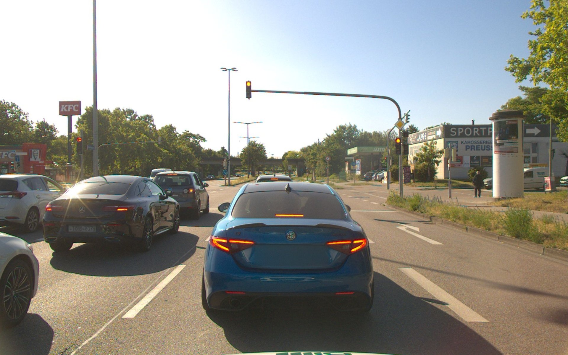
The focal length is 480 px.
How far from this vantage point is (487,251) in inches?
395

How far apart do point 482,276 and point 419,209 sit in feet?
39.6

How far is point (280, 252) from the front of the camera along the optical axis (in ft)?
15.0

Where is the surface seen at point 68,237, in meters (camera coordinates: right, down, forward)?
(-3.85, 1.04, 8.37)

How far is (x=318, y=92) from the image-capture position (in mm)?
24700

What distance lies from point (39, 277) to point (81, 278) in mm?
1925

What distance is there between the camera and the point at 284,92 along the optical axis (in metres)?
24.7

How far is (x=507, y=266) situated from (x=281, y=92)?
1769 centimetres

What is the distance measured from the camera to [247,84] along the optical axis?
24.3 metres

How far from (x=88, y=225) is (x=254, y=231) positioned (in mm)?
5012

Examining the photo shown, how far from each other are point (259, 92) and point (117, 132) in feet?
172

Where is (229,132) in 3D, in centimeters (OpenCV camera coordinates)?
(-761, -514, 6128)

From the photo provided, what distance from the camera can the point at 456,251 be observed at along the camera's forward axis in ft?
32.8

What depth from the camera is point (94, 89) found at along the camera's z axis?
25.4 meters

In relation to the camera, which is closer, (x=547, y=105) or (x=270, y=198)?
(x=270, y=198)

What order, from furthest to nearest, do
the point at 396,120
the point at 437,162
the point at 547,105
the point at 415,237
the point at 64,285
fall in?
1. the point at 437,162
2. the point at 396,120
3. the point at 547,105
4. the point at 415,237
5. the point at 64,285

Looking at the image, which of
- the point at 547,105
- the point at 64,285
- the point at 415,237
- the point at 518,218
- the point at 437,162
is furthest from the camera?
the point at 437,162

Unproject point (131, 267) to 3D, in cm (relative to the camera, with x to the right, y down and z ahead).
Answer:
(-261, 146, 791)

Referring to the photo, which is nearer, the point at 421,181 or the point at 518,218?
the point at 518,218

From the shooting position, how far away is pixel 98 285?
6.60 metres

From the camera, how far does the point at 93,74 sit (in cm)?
2528

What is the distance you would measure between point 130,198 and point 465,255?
658cm

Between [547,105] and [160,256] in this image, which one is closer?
[160,256]
